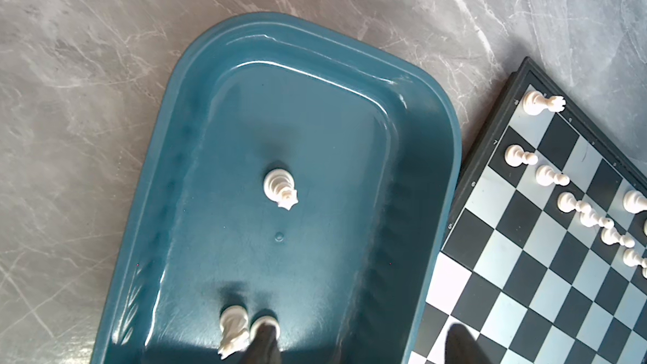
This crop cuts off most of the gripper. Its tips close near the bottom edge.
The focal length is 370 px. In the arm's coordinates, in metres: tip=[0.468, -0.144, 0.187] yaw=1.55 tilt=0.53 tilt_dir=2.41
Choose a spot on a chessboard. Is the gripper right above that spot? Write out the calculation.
Chessboard: at (565, 317)
Where the gripper would land: (274, 202)
Gap right in the picture ≈ 0.258 m
Gap up in the picture ≈ -0.122 m
Picture right, in the arm's axes = (cos(yaw), sin(yaw)) = (cos(1.55), sin(1.55)) = (0.021, 1.000)
Picture up, in the arm's axes = (-sin(yaw), cos(yaw)) = (-1.000, 0.021)
Move = gap right × picture right + gap up × picture up = 0.258 × (0.021, 1.000) + (-0.122) × (-1.000, 0.021) = (0.127, 0.255) m
Goal = tip + move = (0.468, -0.144) + (0.127, 0.255) = (0.595, 0.111) m
Length of the move = √(0.127² + 0.255²) = 0.285 m
Lined up (within 0.02 m)? 0.285 ≥ 0.02, so no
